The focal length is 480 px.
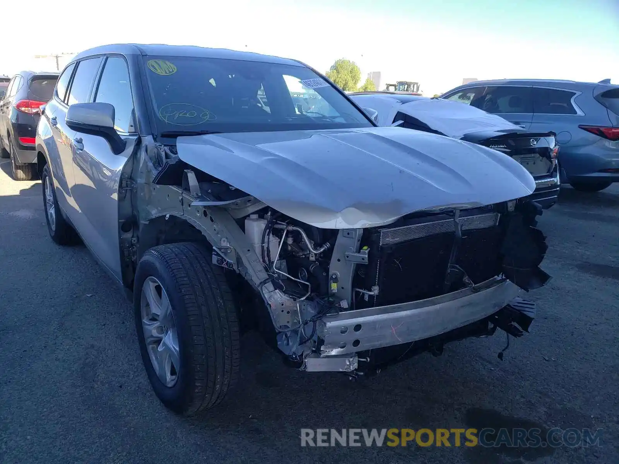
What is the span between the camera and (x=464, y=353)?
3.31 metres

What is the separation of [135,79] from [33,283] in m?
2.21

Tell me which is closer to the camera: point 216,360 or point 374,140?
point 216,360

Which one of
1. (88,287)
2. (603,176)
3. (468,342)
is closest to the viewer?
(468,342)

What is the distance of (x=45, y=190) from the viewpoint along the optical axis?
5.23 m

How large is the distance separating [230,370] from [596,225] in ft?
20.4

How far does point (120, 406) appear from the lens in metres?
2.64

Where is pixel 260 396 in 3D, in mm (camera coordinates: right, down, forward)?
(-279, 946, 2775)

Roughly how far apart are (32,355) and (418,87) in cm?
3000

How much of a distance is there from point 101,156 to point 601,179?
7.14m

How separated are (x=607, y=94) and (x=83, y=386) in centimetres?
780

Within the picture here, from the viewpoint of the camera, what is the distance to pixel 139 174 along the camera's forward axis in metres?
2.86

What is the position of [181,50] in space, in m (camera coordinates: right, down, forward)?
(-0.91, -1.29, 3.43)

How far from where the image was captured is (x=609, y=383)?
301 centimetres

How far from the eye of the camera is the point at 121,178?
2.91 metres

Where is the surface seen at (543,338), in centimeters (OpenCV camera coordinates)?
(171, 78, 353)

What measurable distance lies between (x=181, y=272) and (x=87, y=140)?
1752 millimetres

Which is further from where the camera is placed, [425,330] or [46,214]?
[46,214]

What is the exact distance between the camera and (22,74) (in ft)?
27.8

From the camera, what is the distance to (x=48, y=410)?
8.51 feet

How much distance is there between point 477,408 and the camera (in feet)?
9.00

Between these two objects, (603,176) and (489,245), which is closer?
(489,245)

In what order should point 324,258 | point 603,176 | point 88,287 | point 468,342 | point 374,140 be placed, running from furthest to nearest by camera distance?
point 603,176 > point 88,287 > point 468,342 > point 374,140 > point 324,258
